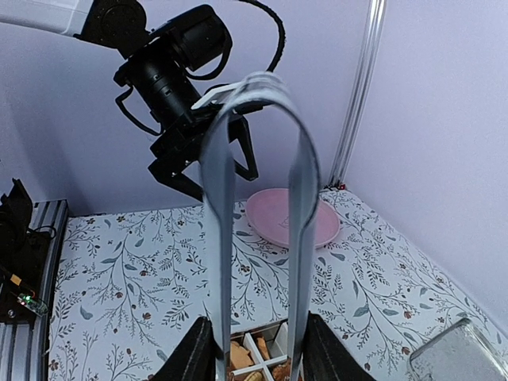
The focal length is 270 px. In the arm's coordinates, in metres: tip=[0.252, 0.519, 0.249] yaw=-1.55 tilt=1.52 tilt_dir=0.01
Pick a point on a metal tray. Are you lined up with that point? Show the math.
Metal tray: at (459, 355)
Going straight down, the gripper lands: below the picture
Offset right in the picture ~ 0.359 m
Offset up in the picture ~ 0.070 m
Picture right, in the arm's axes = (cos(yaw), sin(yaw)) = (cos(-1.55), sin(-1.55)) = (0.021, -1.000)
Picture up, in the arm's axes = (-sin(yaw), cos(yaw)) = (1.000, 0.021)
Move = offset right * picture right + offset up * picture up = 0.359 * (0.021, -1.000) + 0.070 * (1.000, 0.021) = (0.078, -0.358) m
Goal = tip + move = (0.252, 0.519) + (0.078, -0.358) = (0.330, 0.161) m
Distance to move = sqrt(0.078**2 + (-0.358)**2) = 0.366 m
Lined up (within 0.02 m)? 0.366 >= 0.02, so no
